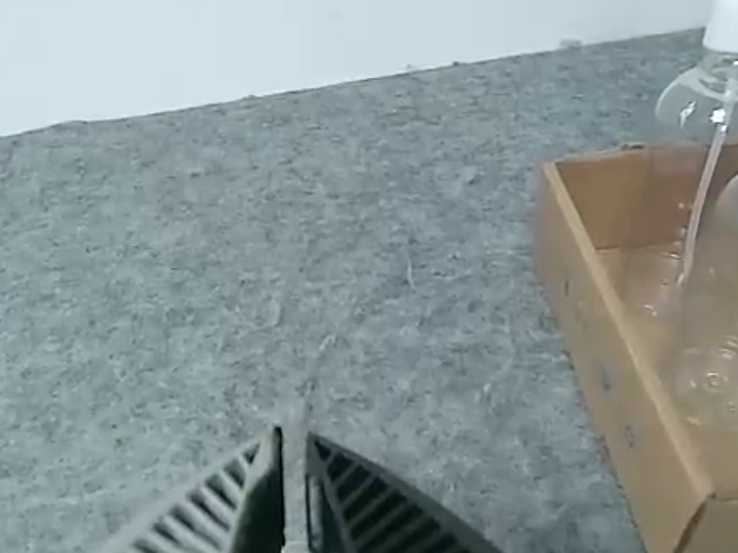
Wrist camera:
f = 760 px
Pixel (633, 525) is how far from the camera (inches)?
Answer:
11.0 in
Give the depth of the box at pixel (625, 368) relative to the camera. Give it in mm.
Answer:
278 mm
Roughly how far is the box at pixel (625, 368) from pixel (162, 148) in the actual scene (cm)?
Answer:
32.8 cm
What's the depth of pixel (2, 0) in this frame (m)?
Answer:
0.512 m
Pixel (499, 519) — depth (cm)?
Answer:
28.4 cm
